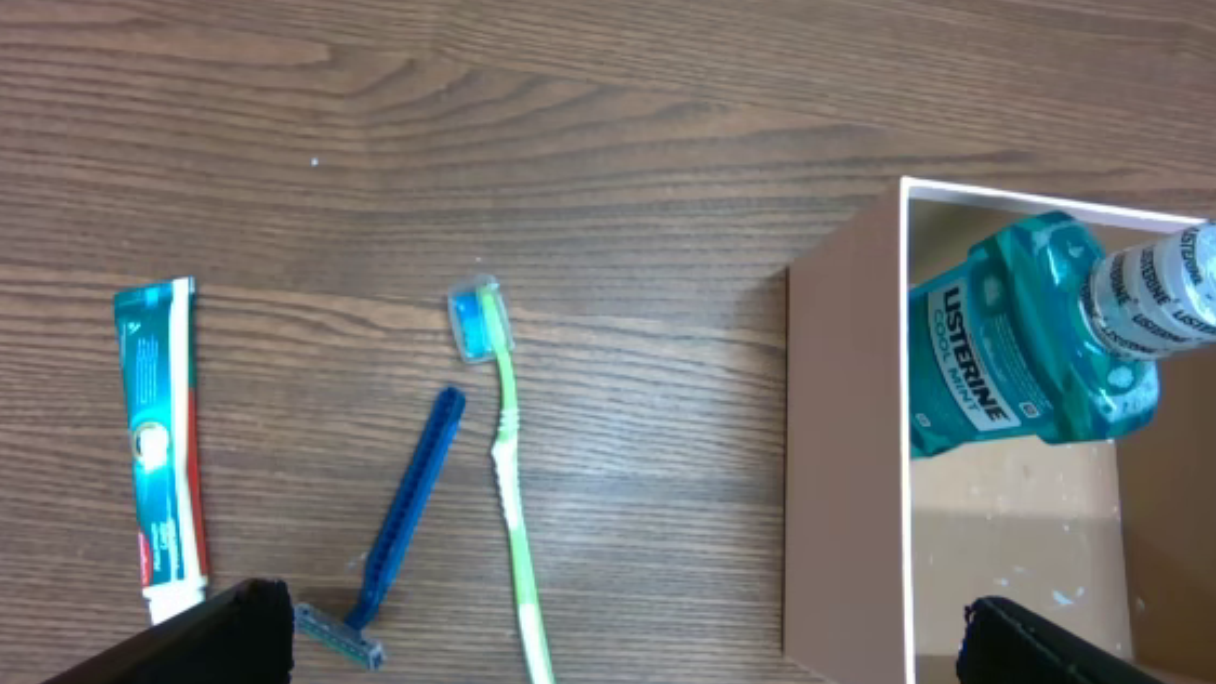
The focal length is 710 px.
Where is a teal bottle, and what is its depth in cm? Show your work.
Pixel: (1046, 325)
Edge pixels: (1083, 227), (1103, 438)
Apparent span = √((1103 - 1083)² + (438 - 227)²) = 212 px
Physical span ≈ 6.6 cm
Distance from the camera = focal length × physical span / apparent span = 710 × 6.6 / 212 = 22.1 cm
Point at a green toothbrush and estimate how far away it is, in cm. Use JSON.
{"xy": [474, 304], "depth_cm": 31.0}
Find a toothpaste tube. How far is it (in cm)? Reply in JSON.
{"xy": [152, 306], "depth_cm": 28.6}
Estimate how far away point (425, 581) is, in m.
0.293
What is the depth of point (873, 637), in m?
0.238
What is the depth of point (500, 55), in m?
0.343
